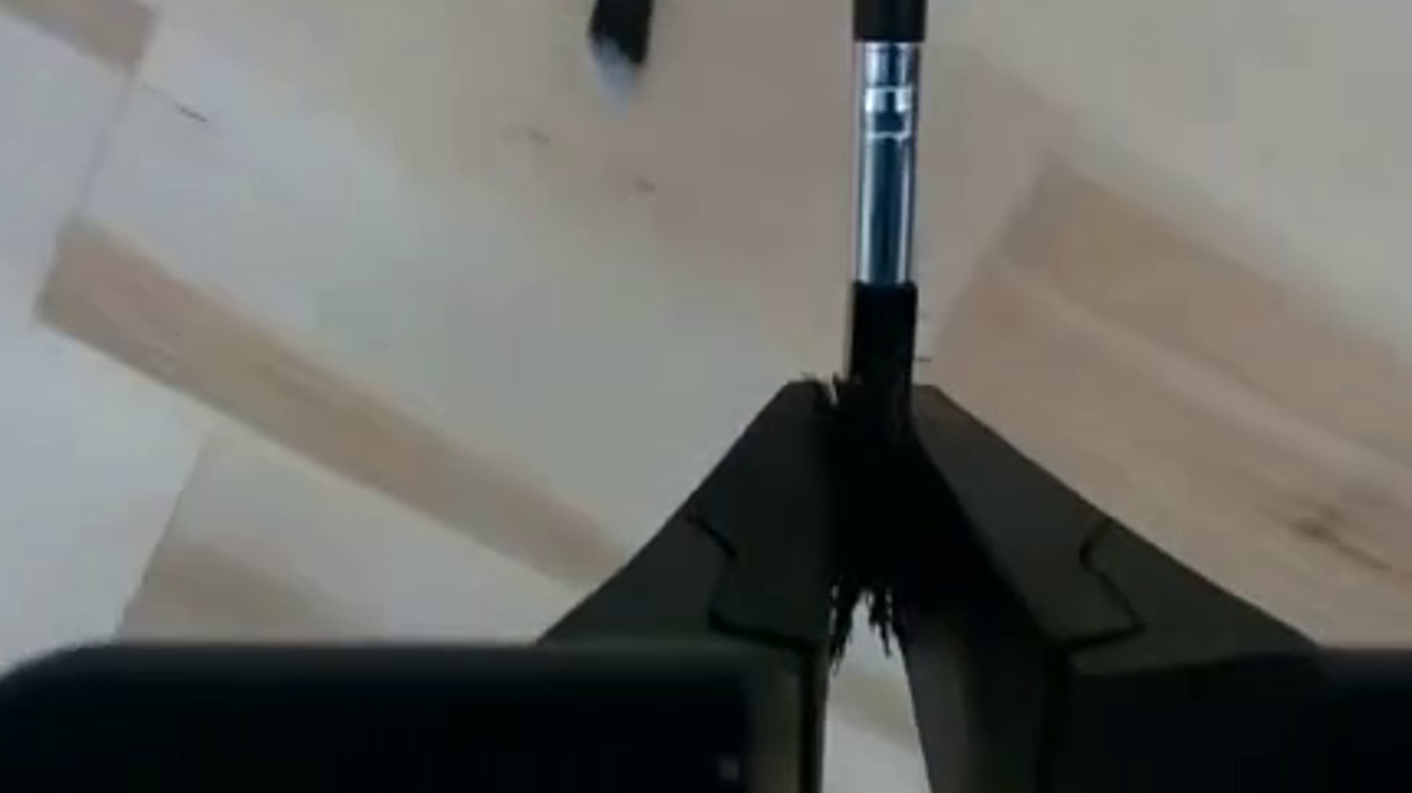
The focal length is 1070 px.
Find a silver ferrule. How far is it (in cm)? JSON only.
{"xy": [887, 60], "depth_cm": 9.5}
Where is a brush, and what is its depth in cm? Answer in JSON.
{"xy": [880, 468], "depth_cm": 9.5}
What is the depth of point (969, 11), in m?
0.122
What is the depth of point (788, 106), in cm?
12.5
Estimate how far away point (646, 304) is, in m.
0.131
